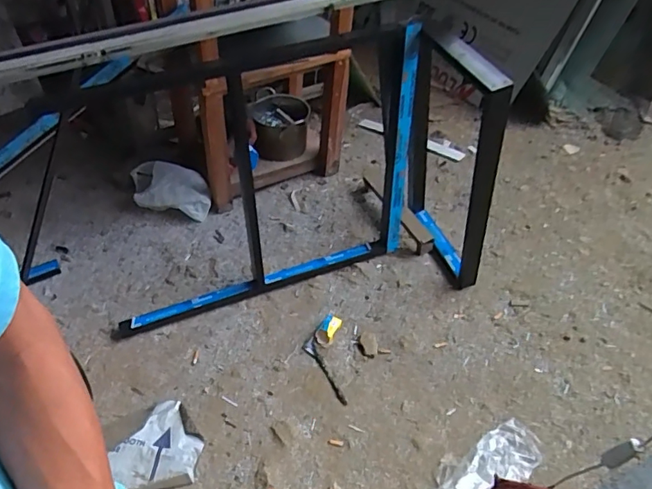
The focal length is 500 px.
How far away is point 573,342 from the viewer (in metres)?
1.532

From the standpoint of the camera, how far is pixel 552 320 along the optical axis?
1587 mm

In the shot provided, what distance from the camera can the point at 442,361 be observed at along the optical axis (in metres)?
1.450

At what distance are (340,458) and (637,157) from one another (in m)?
1.770

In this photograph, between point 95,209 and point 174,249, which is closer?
point 174,249

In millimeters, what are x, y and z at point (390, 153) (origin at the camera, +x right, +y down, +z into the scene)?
(269, -387, 2221)

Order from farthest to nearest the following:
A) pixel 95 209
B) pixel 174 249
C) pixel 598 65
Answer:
pixel 598 65
pixel 95 209
pixel 174 249

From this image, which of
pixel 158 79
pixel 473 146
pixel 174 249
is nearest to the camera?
pixel 158 79

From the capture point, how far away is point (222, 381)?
4.465 ft

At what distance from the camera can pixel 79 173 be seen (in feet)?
6.521

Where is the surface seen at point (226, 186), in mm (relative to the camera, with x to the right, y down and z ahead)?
(-369, -212, 1803)

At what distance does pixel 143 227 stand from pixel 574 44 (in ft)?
6.404

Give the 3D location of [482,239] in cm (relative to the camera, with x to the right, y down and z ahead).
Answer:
(51.4, -1.4, 174.4)

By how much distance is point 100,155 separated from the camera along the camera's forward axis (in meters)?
2.061

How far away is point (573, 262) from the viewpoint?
5.787 feet

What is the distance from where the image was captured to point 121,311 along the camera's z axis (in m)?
1.493

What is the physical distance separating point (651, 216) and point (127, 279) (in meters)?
1.859

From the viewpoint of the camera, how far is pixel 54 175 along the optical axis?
6.364 ft

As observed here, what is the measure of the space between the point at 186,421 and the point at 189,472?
13.7 cm

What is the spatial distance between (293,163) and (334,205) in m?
0.229

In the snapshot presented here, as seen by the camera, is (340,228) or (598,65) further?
(598,65)

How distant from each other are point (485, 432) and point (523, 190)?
1.047 m
